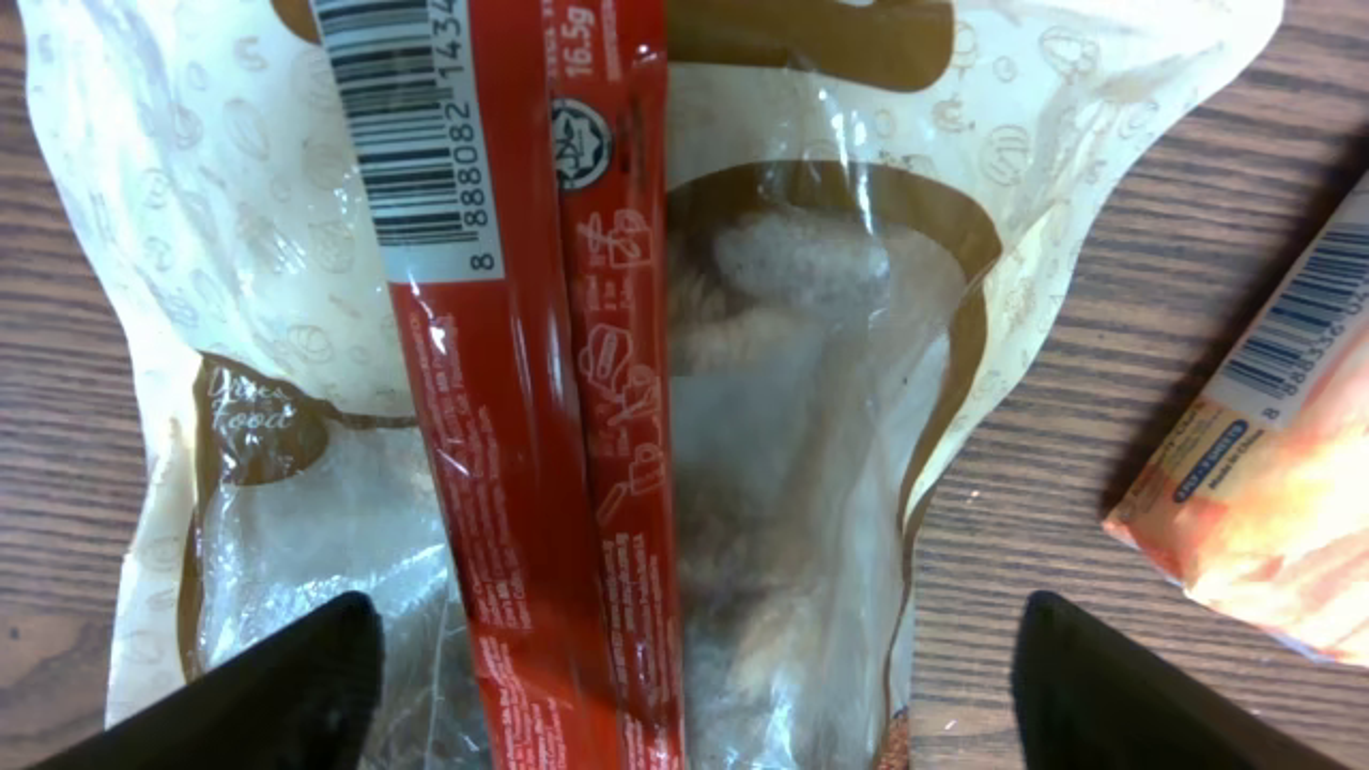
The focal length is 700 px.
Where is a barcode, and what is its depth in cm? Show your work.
Pixel: (396, 45)
Edge pixels: (356, 146), (479, 128)
Apparent size = √((479 − 356)² + (146 − 128)²) = 124 px
True size ≈ 1.1 cm
Distance = focal length × true size / apparent size = 700 × 1.1 / 124 = 6.2 cm
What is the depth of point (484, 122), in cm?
5.8
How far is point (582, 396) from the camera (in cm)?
6.6
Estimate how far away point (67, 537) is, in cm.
12.2
